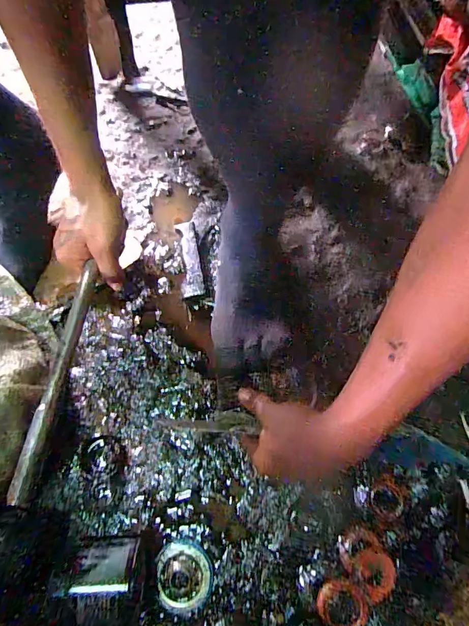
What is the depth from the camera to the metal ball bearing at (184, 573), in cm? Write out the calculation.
Opposite edges: (184, 539), (184, 616)
Real size parallel to the image plane: about 8.2 cm
Apparent size = 616 - 539 = 77 px
Focal length: about 390 px
Depth = focal length * real size / apparent size = 390 * 8.2 / 77 = 41.5 cm
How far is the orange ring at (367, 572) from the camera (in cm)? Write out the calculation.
Opposite edges: (364, 549), (382, 601)
Real size parallel to the image plane: about 5.9 cm
Apparent size = sqrt((382 - 364)^2 + (601 - 549)^2) = 55 px
Depth = focal length * real size / apparent size = 390 * 5.9 / 55 = 41.8 cm
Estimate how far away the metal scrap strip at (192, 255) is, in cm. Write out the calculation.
Opposite edges: (183, 223), (195, 297)
Real size parallel to the image plane: about 10.6 cm
Apparent size = sqrt((195 - 183)^2 + (297 - 223)^2) = 75 px
Depth = focal length * real size / apparent size = 390 * 10.6 / 75 = 55.1 cm
